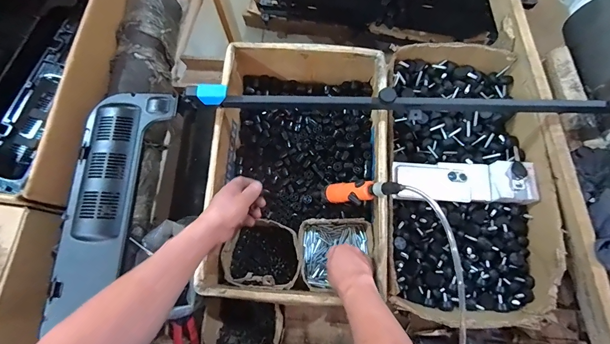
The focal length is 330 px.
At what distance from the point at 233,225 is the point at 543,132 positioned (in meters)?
0.656

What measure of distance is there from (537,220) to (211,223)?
67.6 centimetres

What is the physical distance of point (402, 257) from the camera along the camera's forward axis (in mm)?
723

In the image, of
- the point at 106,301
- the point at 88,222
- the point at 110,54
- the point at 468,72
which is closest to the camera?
the point at 106,301

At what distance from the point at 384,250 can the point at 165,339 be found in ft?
1.796

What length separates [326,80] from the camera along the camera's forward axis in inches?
31.90

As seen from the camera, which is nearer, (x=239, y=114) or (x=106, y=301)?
(x=106, y=301)

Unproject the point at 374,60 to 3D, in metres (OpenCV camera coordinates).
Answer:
(0.151, -0.245, 0.710)

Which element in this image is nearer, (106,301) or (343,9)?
(106,301)

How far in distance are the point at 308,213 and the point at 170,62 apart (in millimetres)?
500

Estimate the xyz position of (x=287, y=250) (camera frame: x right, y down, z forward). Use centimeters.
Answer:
(-3.9, 17.4, 73.3)

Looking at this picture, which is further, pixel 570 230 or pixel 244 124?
pixel 244 124

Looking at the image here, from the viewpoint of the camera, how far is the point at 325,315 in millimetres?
780

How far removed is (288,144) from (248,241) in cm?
25.3

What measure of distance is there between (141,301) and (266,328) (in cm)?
37.0

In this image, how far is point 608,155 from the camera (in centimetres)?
64.6

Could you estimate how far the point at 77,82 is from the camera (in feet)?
2.115

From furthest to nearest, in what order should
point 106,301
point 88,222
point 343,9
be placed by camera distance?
point 343,9, point 88,222, point 106,301

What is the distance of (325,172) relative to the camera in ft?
2.539

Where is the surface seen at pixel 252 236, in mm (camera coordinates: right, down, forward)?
(-120, 147, 748)

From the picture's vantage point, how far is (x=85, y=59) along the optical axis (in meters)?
0.656

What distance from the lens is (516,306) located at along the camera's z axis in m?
0.660

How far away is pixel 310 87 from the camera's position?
83.2 cm
